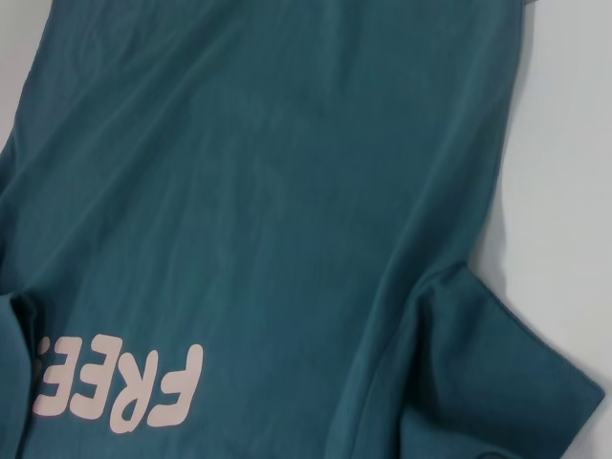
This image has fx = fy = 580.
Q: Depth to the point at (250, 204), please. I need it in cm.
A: About 36.6 centimetres
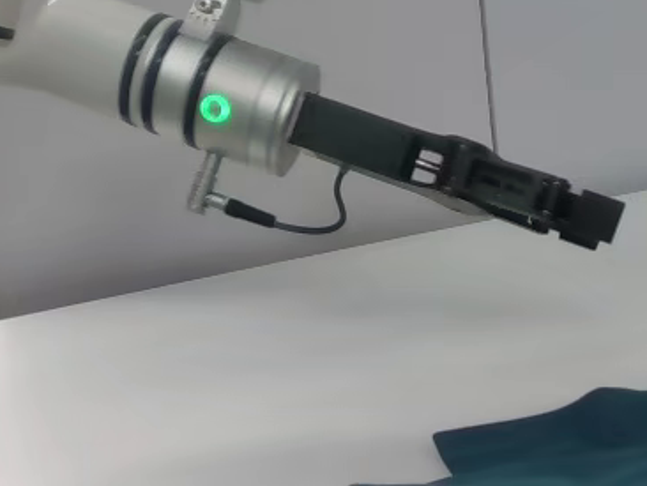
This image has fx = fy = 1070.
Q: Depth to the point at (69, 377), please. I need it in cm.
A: About 67.5 centimetres
